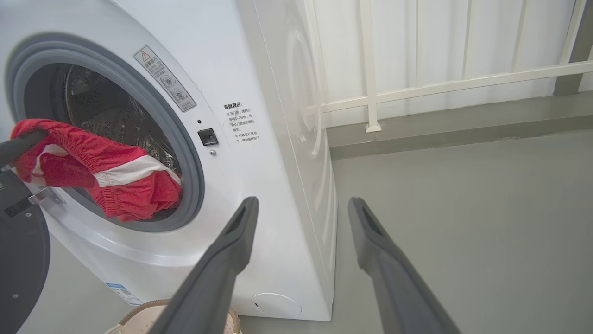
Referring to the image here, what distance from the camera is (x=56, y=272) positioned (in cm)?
85.6

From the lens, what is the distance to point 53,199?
41.8 cm

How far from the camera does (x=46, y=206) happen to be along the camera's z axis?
16.33 inches

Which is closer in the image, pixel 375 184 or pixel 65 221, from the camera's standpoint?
pixel 65 221

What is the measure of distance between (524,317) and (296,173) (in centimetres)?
51.6

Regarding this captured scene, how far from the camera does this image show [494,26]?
31.70 inches

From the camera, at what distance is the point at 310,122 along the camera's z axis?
44.0cm

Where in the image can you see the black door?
(21, 260)

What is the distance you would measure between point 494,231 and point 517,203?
0.15 meters

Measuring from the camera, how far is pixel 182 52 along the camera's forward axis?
22.2 centimetres

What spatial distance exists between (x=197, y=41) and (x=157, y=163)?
167mm

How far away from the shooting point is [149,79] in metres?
0.26

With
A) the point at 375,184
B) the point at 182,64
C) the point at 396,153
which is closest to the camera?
the point at 182,64

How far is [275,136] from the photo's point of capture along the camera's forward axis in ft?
0.84

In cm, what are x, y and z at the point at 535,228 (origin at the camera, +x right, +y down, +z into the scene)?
(61.4, 15.5, 55.3)

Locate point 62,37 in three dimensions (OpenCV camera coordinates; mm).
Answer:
(-276, -155, 249)

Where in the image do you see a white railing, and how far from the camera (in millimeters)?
(370,70), 892 millimeters

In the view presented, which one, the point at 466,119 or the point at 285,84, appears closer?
the point at 285,84

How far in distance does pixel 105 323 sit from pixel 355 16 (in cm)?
129.5
